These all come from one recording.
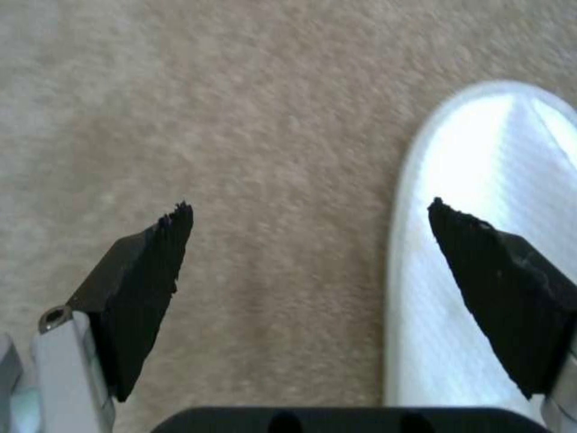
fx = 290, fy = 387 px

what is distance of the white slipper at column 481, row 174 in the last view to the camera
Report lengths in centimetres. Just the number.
17
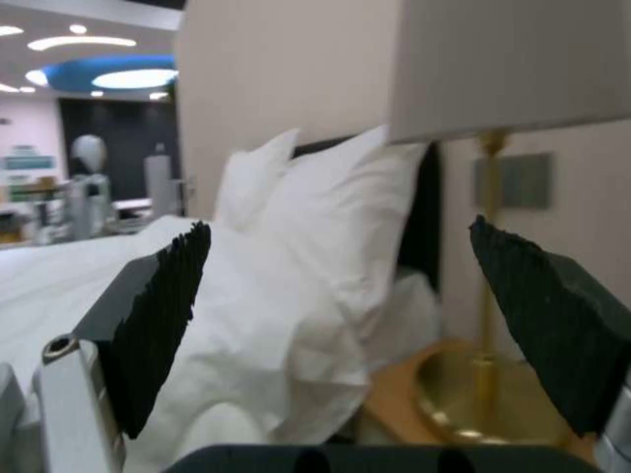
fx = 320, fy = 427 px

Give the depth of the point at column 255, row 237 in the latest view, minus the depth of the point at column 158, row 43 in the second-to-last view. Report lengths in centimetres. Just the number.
81
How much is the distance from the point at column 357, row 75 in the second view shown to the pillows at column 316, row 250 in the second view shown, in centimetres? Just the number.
54
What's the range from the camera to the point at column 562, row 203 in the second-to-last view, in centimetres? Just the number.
16
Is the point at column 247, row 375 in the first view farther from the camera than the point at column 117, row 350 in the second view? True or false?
True
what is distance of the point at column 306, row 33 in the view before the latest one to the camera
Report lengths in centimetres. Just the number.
22
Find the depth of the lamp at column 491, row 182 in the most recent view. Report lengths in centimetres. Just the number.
49
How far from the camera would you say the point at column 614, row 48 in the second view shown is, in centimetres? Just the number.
35
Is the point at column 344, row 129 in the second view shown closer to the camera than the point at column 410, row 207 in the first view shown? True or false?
False
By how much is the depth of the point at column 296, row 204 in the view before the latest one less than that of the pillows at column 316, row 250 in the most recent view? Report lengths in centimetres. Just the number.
63
